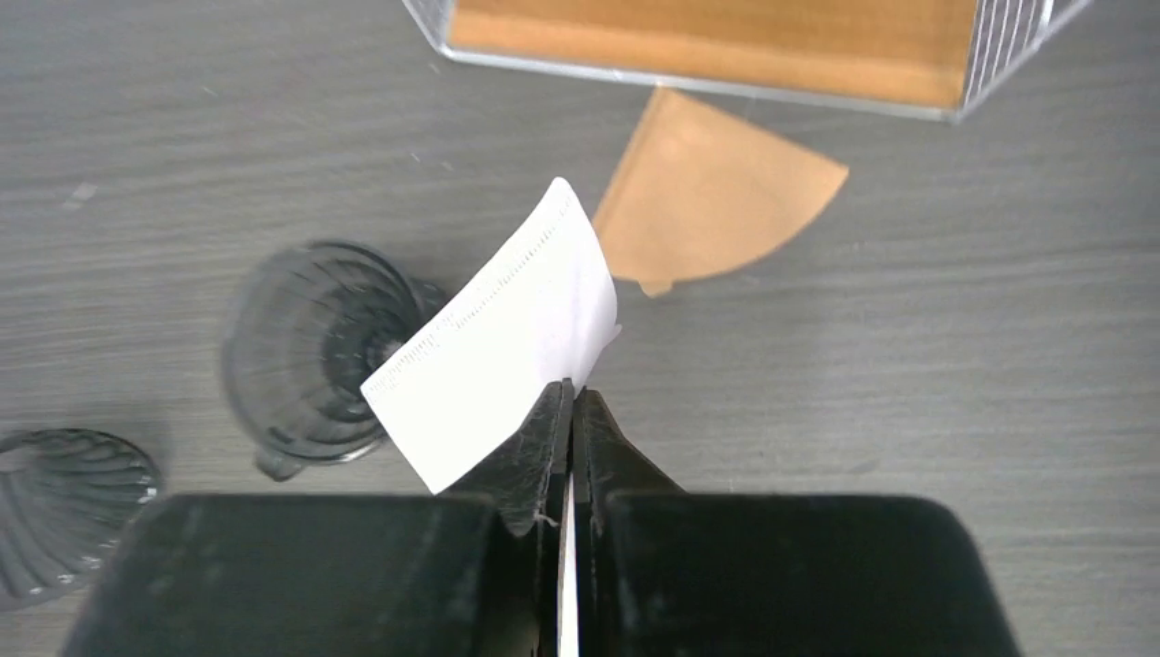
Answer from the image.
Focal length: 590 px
required jaw opening for the brown paper filter seen at (718, 190): 10.2 cm
the brown paper filter seen at (718, 190) camera depth: 33.5 cm
